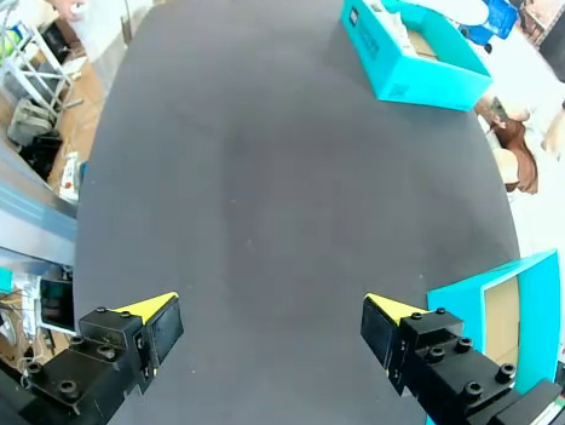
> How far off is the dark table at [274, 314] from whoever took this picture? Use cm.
36.6 cm
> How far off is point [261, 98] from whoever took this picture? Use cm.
48.4 cm
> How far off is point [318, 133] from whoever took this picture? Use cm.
46.4 cm
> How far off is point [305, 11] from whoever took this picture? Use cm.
60.8 cm
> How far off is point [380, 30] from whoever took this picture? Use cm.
41.1 cm
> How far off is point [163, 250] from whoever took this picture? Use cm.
38.4 cm
